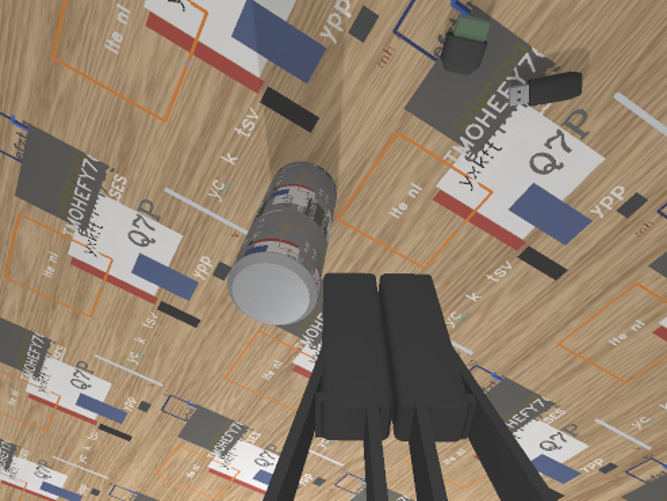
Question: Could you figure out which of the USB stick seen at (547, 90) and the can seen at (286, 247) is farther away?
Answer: USB stick

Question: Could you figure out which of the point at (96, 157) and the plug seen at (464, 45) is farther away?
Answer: point at (96, 157)

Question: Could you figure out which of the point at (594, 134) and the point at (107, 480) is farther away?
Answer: point at (107, 480)

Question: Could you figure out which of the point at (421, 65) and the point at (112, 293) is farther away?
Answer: point at (112, 293)

